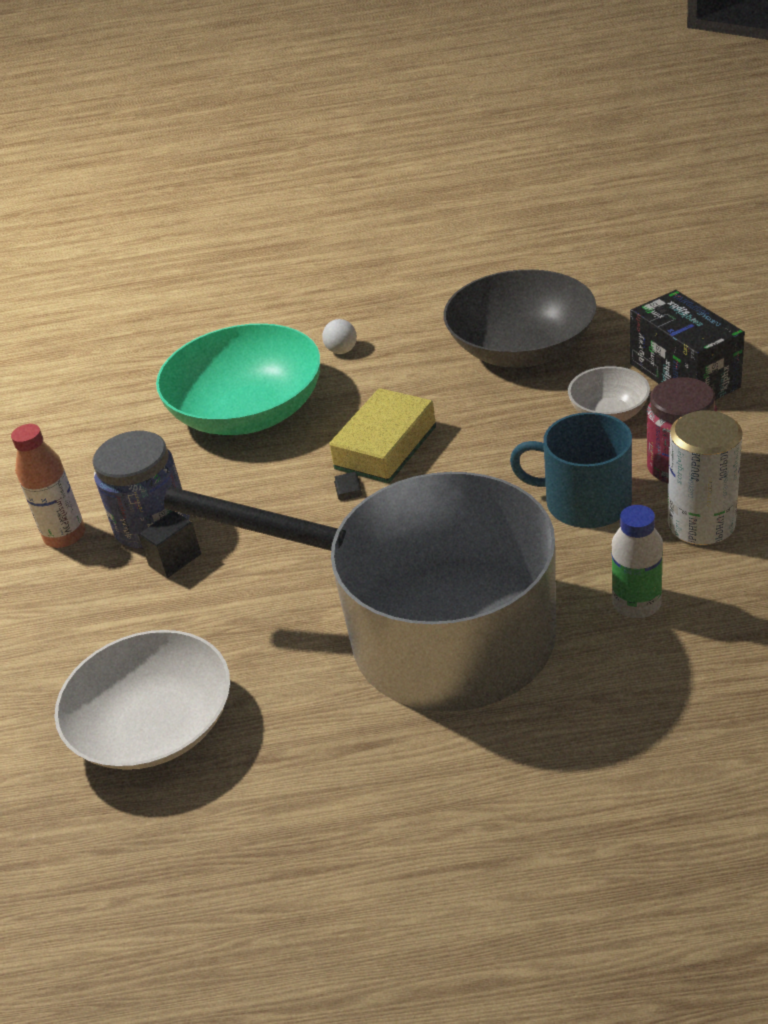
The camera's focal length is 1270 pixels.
distance to the spot at pixel (582, 6) minus distance to the plug located at (347, 486): 1.01 meters.
distance camera to the bowl located at (520, 316): 1.59 meters.
deeper of the ball located at (339, 336) and the mug located at (583, 484): The ball.
the spot at pixel (77, 704) depth estimate: 1.17 meters.
greater camera distance (the spot at pixel (505, 900), the spot at pixel (36, 273)): The spot at pixel (36, 273).
